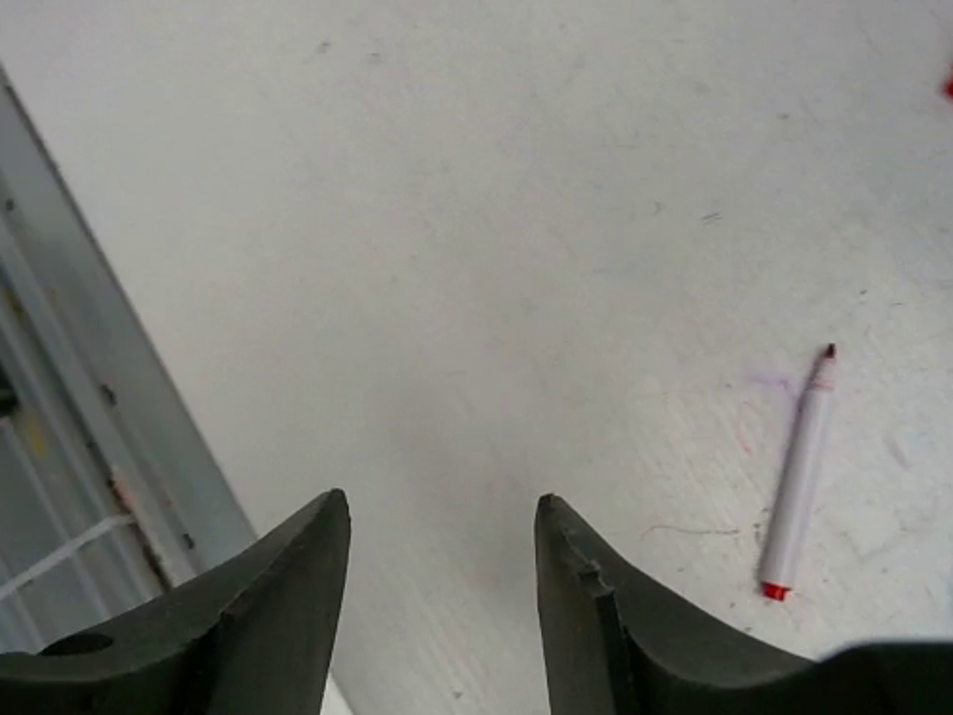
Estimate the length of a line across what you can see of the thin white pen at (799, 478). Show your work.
Actual span ≈ 8.9 cm
Edges: (770, 597), (833, 345)
Span in pixels = √((833 − 770)² + (597 − 345)²) = 260 px
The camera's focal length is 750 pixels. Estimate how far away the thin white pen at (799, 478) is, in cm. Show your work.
Distance from the camera = focal length × actual span ÷ span in pixels = 750 × 8.9 ÷ 260 = 25.7 cm
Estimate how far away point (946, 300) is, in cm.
25.3
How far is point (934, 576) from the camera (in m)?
0.247
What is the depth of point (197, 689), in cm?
7.0
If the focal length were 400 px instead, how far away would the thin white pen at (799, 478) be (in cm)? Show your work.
Distance from the camera = focal length × actual span ÷ span in pixels = 400 × 8.9 ÷ 260 = 13.7 cm
